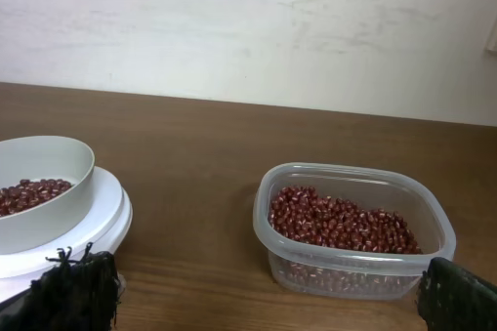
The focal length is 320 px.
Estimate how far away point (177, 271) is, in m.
0.289
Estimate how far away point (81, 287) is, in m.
0.077
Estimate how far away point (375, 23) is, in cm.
54.0
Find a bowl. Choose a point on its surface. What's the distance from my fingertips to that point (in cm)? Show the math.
Where the fingertips would meet: at (273, 271), depth ≈ 9.5 cm
Bowl: at (313, 268), depth ≈ 24.7 cm
Forward = object depth − fingertip depth = 24.7 − 9.5 = 15.2 cm
Right of the fingertips ≈ 3.2 cm
Down from the fingertips ≈ 5.4 cm
Straight-line distance = √(forward² + right² + down²) = √(15.2² + 3.2² + 5.4²) = 16.4 cm
